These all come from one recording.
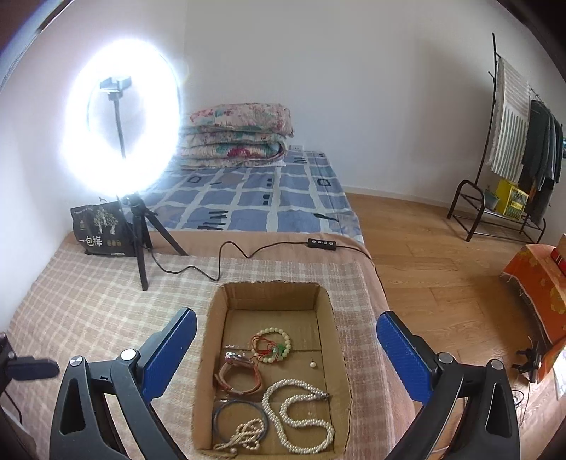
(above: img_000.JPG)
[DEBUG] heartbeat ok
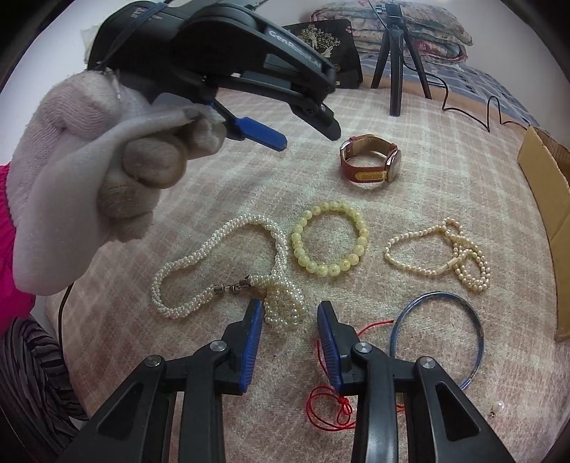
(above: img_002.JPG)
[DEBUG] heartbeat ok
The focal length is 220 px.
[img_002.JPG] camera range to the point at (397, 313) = 0.118 m
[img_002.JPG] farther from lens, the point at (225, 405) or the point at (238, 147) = The point at (238, 147)
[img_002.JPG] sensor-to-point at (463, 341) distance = 0.094 m
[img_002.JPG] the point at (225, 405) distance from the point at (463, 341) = 0.157 m
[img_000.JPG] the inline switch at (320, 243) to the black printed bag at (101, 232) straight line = 0.574 m
